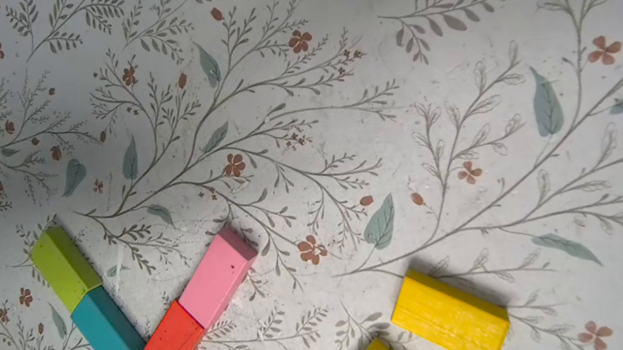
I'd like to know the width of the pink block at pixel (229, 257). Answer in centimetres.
3.1 centimeters, roughly.

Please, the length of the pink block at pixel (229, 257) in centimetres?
Roughly 6.4 centimeters at its longest.

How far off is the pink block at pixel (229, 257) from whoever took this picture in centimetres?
It's 27.2 centimeters away.

